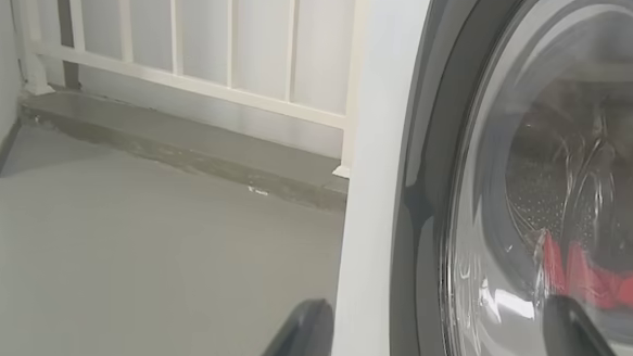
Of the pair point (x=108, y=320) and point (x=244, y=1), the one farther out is point (x=244, y=1).
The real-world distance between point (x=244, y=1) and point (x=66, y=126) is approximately 0.72 meters.
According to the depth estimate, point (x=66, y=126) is 1.86 meters from the camera.
